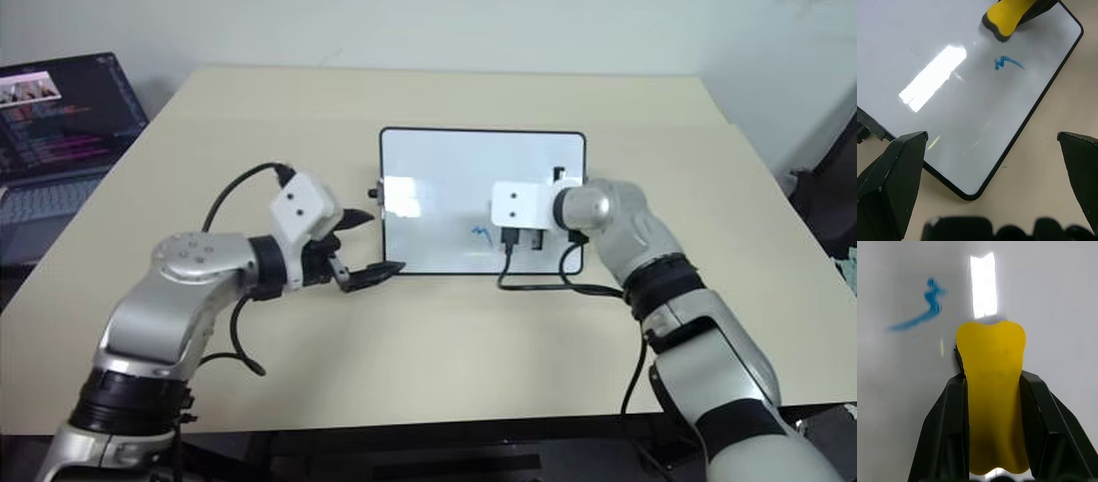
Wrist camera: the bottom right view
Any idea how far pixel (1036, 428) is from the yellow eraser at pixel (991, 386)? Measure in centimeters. 2.6
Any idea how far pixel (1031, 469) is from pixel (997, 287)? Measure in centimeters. 8.8
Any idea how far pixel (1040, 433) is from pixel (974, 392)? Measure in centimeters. 3.1
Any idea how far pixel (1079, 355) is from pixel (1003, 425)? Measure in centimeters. 6.3
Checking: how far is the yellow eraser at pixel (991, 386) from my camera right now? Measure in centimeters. 8.6
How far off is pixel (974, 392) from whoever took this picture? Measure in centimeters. 8.5
